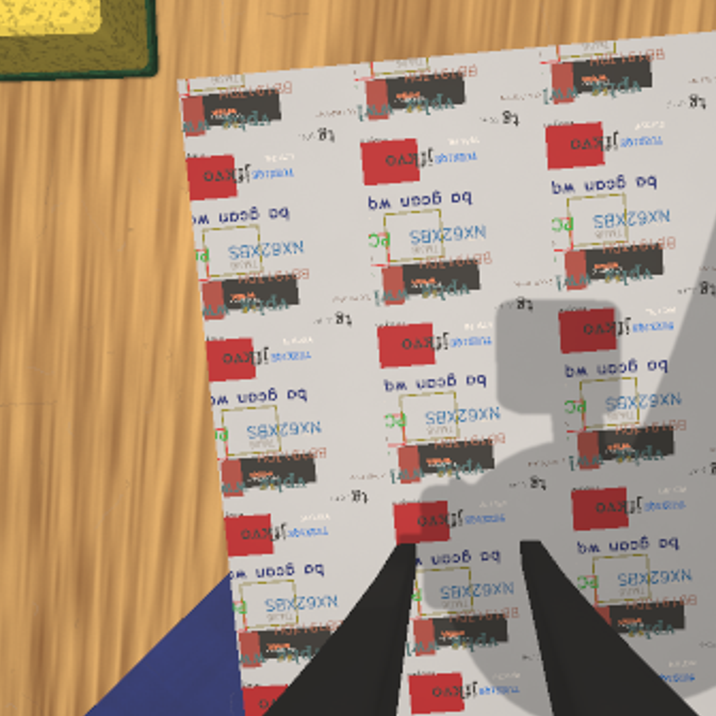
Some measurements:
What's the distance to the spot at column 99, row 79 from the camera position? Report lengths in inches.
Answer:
8.6 in
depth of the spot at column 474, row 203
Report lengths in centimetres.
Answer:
19.5 cm
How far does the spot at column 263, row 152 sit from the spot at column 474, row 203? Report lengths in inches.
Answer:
3.2 in
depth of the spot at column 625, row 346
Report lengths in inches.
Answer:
7.5 in
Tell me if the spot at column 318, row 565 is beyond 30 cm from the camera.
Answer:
no
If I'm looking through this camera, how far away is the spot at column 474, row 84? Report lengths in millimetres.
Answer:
191 mm
